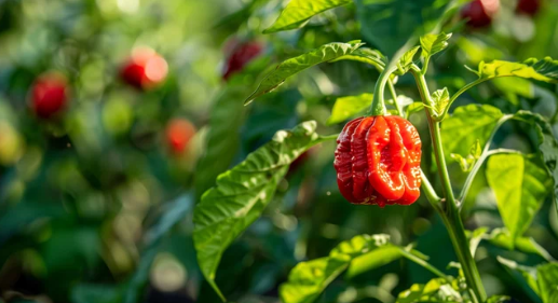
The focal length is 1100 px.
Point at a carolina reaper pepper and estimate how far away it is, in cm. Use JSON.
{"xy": [379, 161], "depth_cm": 52.5}
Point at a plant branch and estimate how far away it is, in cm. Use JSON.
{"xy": [481, 160], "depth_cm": 55.2}
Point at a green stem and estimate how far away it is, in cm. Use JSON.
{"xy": [380, 92], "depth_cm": 50.8}
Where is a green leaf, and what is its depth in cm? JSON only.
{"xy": [245, 194], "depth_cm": 58.5}
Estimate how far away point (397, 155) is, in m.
0.525
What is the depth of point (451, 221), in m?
0.546
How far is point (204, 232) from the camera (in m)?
0.581
